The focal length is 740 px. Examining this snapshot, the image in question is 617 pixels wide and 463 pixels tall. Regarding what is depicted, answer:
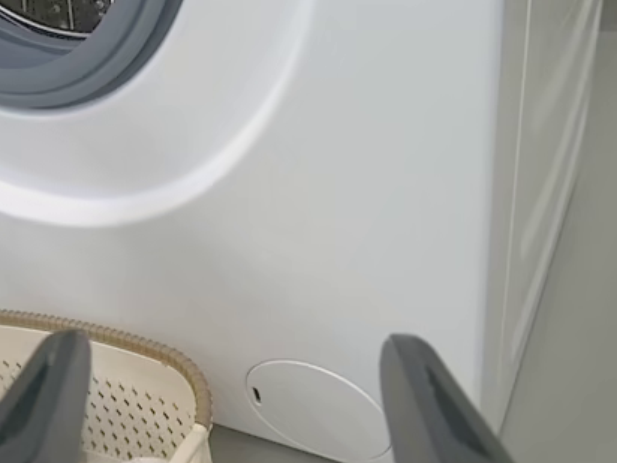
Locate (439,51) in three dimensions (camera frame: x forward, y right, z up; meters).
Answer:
(0.297, 0.050, 0.070)

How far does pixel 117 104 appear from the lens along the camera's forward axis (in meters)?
0.41

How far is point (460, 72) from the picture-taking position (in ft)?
0.98

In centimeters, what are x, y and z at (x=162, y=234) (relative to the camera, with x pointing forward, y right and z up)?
(43.7, -8.7, -0.2)

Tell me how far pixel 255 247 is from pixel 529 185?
0.15m

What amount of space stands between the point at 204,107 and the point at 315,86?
3.04 inches

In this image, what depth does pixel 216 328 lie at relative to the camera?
48.0cm

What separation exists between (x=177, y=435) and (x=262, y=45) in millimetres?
296

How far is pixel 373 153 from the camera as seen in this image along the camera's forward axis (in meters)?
0.34

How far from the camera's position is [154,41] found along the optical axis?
0.37 meters

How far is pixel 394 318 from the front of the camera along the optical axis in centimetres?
40.5

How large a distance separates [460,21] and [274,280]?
0.19 m

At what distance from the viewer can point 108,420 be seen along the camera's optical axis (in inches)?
21.36

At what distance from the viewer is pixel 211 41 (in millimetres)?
355

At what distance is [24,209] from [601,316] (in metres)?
0.46

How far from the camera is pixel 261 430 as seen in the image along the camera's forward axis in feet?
1.78

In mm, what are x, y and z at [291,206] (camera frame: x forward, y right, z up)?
(381, -9, 13)

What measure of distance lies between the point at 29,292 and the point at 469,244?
0.34 m
